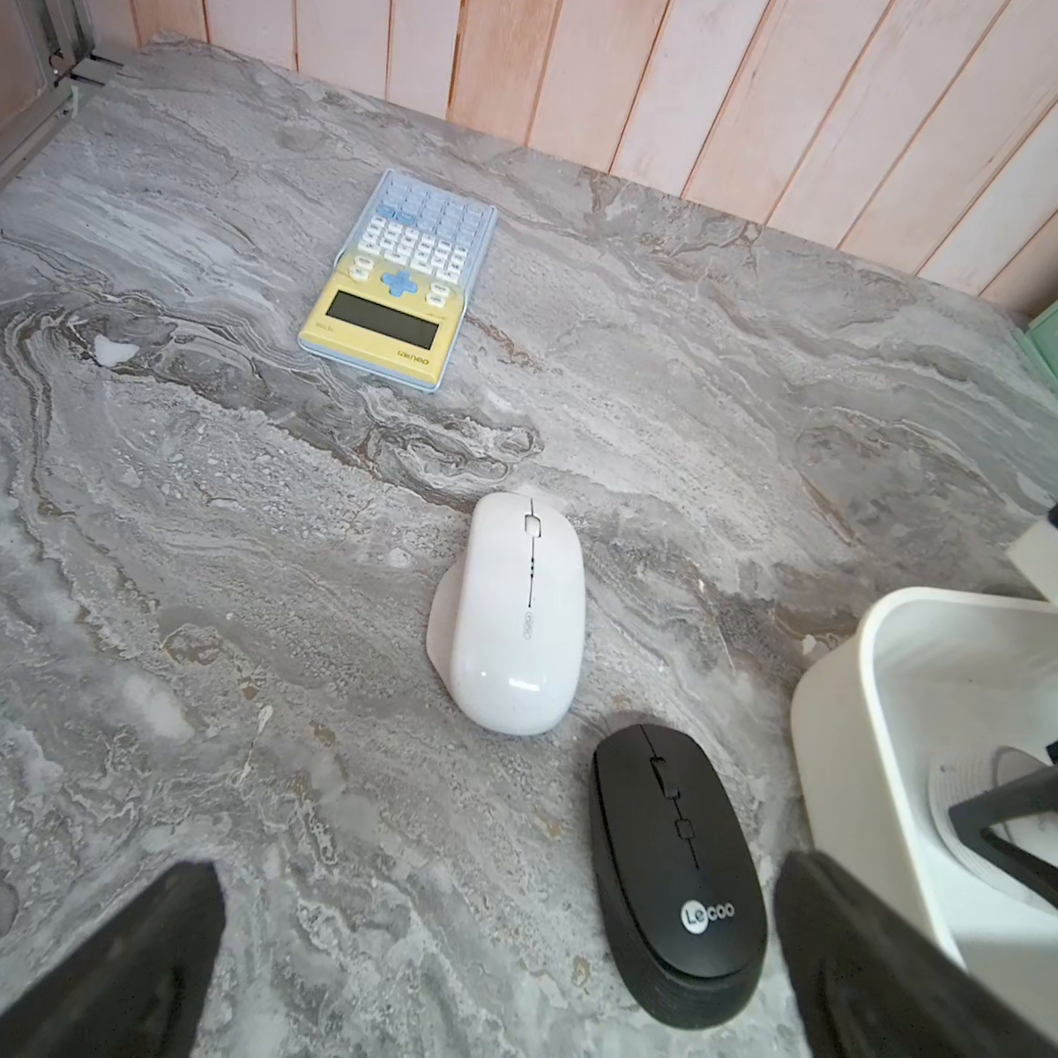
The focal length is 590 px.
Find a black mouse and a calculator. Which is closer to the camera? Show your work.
Black mouse: pixel (674, 865), depth ≈ 21.3 cm
Calculator: pixel (386, 314), depth ≈ 33.4 cm
Comparison: 21.3 < 33.4
Answer: black mouse
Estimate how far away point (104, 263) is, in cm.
32.6
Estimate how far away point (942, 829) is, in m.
0.26
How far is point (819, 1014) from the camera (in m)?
0.08
